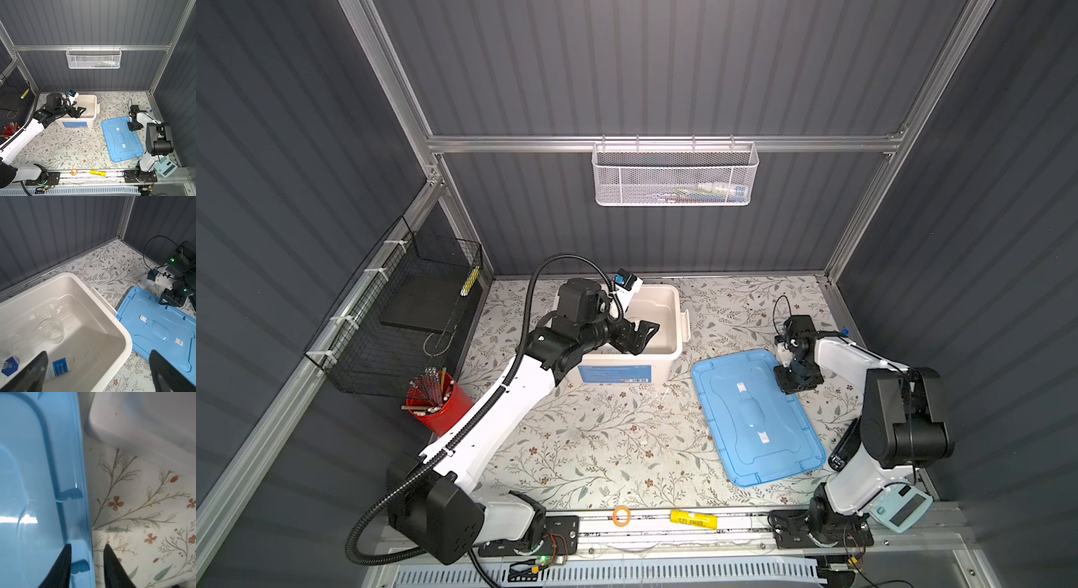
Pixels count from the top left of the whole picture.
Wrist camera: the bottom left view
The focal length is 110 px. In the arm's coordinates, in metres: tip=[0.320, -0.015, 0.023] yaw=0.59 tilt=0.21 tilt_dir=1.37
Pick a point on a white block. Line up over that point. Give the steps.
White block: at (174, 426)
Spot straight below the gripper: (84, 540)
Offset right in the image ≈ 0.071 m
Offset up in the image ≈ 0.093 m
Image right, in the arm's axes = (cos(yaw), sin(yaw)) = (cos(0.59), sin(0.59)) = (0.831, 0.556)
Image up, in the arm's axes = (-sin(yaw), cos(yaw)) = (-0.556, 0.831)
Move = offset right × image right + offset up × image up = 0.071 × (0.831, 0.556) + 0.093 × (-0.556, 0.831) = (0.007, 0.117) m
New position = tip + move = (0.320, -0.015) + (0.007, 0.117) = (0.327, 0.102) m
Length of the move = √(0.007² + 0.117²) = 0.117 m
Already lined up (within 0.02 m)? 0.117 ≥ 0.02, so no
